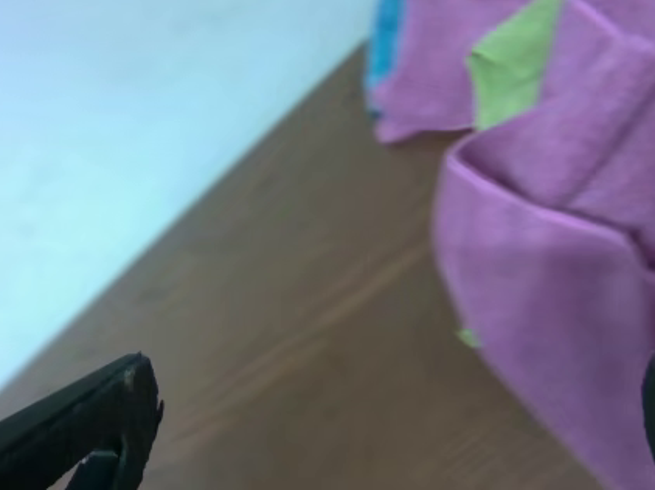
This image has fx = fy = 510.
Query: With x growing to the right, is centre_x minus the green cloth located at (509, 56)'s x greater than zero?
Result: no
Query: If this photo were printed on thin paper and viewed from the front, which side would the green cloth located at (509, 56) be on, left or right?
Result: right
